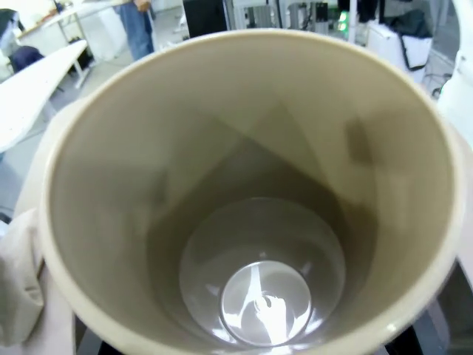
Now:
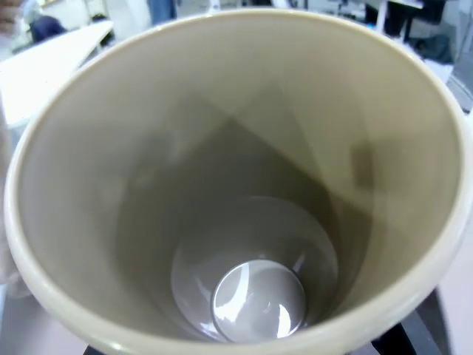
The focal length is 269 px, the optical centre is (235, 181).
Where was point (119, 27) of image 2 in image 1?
[97, 47]
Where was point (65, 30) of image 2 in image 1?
[43, 57]
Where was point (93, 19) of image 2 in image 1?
[70, 43]
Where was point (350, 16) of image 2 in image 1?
[322, 4]
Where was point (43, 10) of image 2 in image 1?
[21, 41]
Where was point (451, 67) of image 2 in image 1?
[431, 40]
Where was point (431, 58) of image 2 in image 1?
[408, 34]
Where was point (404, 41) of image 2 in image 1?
[380, 23]
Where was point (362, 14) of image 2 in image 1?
[334, 2]
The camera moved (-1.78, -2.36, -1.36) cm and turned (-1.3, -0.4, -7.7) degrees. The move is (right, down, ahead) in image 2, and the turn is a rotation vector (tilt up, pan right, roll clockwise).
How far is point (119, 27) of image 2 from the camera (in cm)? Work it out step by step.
In image 1: (97, 47)
Lens distortion: too large to triangulate
Depth ≈ 283.4 cm
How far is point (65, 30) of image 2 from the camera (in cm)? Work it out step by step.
In image 1: (43, 57)
Lens distortion: too large to triangulate
Depth ≈ 257.6 cm
